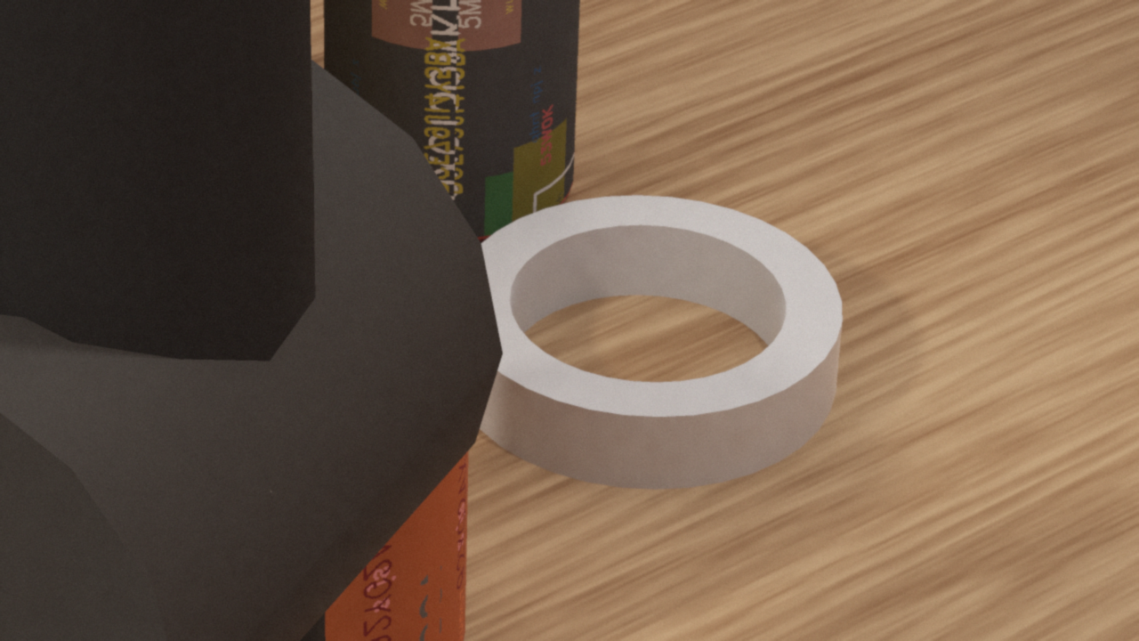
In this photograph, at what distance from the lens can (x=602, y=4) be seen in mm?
1187

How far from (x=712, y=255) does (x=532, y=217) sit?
5.2 centimetres

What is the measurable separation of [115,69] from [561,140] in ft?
1.581

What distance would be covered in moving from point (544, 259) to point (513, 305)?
0.061ft

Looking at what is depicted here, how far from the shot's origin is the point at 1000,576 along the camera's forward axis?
0.950 metres

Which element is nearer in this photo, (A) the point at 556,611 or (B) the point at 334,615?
(B) the point at 334,615

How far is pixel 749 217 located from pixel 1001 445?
10.2 centimetres

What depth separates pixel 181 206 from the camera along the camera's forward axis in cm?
60.9

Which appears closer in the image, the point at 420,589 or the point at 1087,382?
the point at 420,589

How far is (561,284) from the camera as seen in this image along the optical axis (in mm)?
1039

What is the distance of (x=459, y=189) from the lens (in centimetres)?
105.3

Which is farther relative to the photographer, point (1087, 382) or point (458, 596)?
point (1087, 382)

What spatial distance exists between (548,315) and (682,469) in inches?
3.42

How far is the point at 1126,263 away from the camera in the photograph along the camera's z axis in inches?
42.20

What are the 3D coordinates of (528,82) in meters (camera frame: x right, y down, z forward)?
(-0.012, -0.068, 1.041)

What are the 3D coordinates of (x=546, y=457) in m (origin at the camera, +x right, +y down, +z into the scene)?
(-0.006, 0.036, 0.979)

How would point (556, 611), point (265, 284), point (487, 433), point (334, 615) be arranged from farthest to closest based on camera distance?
point (487, 433) > point (556, 611) > point (334, 615) > point (265, 284)

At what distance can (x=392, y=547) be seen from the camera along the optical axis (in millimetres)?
859

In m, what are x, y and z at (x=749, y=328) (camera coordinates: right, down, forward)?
(0.051, 0.002, 1.039)

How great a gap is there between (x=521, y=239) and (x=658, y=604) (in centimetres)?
13.8

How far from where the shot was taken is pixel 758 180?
1.103 meters

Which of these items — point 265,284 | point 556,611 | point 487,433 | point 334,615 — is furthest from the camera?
point 487,433

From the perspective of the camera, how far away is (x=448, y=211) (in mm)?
688
